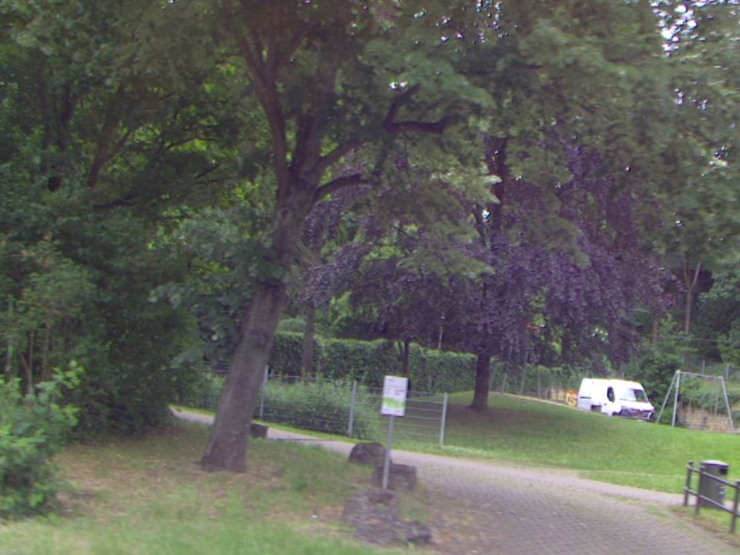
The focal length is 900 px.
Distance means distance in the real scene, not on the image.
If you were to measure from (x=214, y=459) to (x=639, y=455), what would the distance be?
54.8ft

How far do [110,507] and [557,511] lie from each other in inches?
264

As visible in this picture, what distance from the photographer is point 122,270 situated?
42.0ft

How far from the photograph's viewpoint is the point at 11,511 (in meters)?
6.92

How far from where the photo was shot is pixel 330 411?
74.5 feet

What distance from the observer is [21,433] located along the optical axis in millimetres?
7256

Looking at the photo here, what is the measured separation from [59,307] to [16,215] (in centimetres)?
182

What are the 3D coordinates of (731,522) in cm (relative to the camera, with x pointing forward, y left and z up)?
(1308, -557, -361)

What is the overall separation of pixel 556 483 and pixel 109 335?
28.1 ft

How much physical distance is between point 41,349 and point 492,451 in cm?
1438

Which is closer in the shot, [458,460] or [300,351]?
[458,460]

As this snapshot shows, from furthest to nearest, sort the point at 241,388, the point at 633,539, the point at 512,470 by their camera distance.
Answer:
the point at 512,470 → the point at 241,388 → the point at 633,539

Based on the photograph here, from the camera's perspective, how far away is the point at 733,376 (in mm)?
52127

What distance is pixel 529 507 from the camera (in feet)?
41.3

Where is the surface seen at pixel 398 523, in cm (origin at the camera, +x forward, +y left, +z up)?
(802, -26, -217)

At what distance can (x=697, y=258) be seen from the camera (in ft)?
32.3

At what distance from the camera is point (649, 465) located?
2363 centimetres

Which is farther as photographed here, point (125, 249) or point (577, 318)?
point (577, 318)

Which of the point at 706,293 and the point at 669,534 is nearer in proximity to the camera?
the point at 669,534

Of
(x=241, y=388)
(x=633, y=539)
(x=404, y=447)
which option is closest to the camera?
(x=633, y=539)

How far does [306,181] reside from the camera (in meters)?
11.9

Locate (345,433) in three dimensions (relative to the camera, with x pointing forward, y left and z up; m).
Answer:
(22.56, 0.62, -3.83)

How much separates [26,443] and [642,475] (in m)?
17.8
